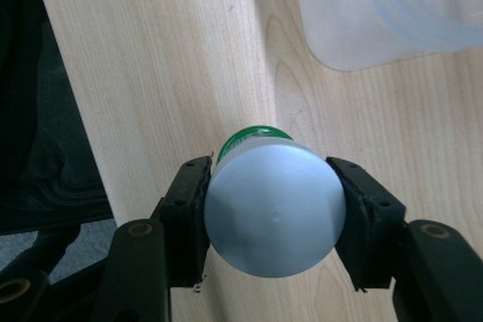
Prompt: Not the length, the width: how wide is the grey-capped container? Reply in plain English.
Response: Measured across, the grey-capped container comes to 0.040 metres.

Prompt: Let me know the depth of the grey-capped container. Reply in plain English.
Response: Seen from the camera, the grey-capped container lies at a depth of 0.081 metres.

